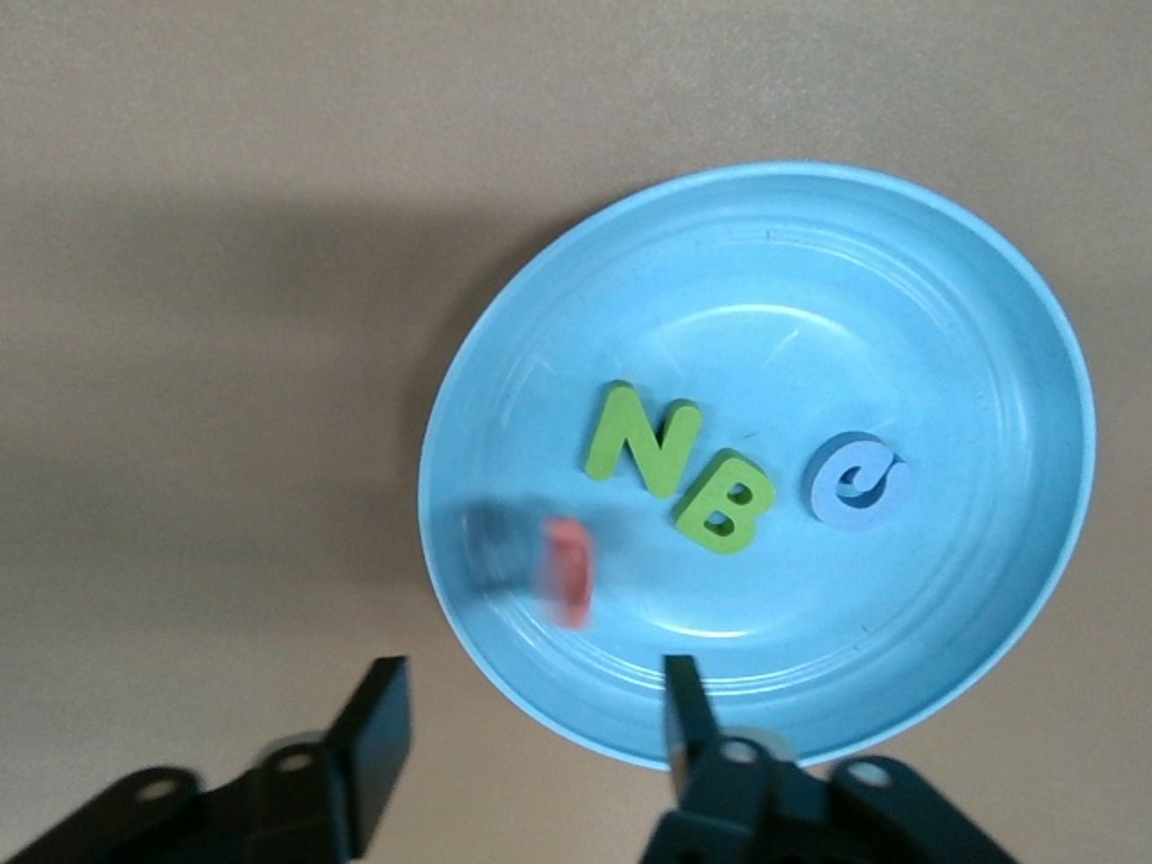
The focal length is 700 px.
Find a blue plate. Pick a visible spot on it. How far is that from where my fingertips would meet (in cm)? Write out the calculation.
Where the fingertips would meet: pixel (534, 688), depth ≈ 16.4 cm
Blue plate: pixel (935, 269), depth ≈ 19.5 cm
Forward = object depth − fingertip depth = 19.5 − 16.4 = 3.1 cm
Right of the fingertips ≈ 11.1 cm
Down from the fingertips ≈ -10.7 cm
Distance = √(forward² + right² + down²) = √(3.1² + 11.1² + (-10.7)²) = 15.7 cm
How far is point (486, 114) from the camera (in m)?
0.19
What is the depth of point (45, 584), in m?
0.24
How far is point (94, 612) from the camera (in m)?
0.24
